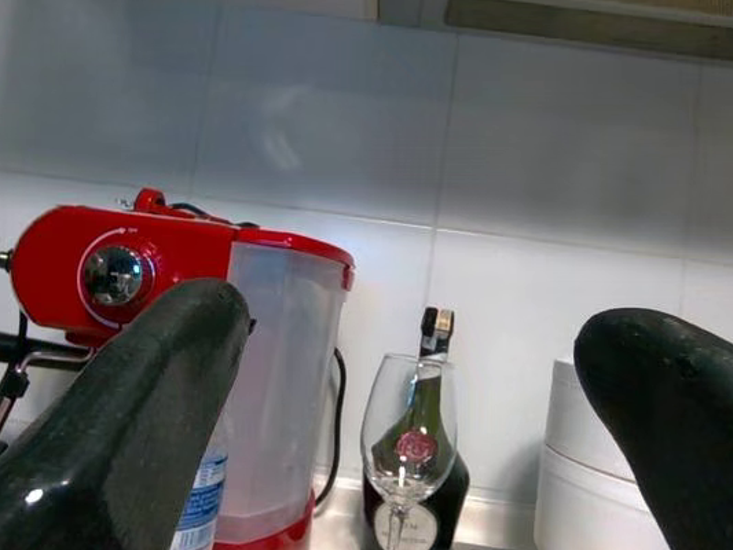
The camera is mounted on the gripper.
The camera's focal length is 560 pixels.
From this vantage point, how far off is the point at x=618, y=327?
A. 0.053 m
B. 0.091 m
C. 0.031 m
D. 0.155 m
B.
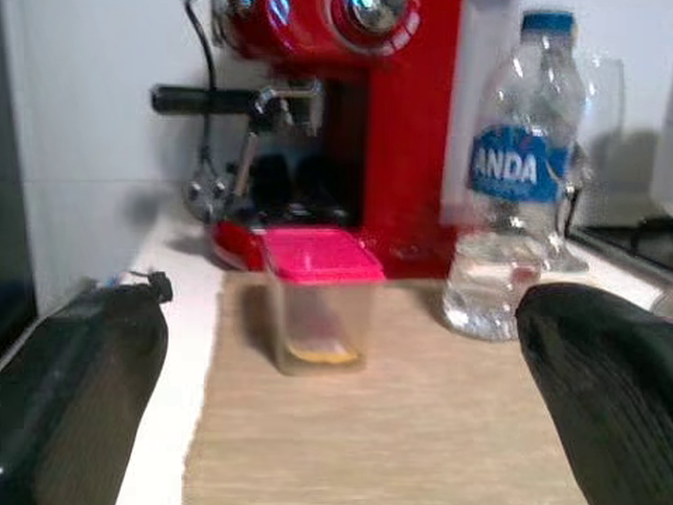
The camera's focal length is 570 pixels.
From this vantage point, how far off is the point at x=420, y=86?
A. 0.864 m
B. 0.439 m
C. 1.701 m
B.
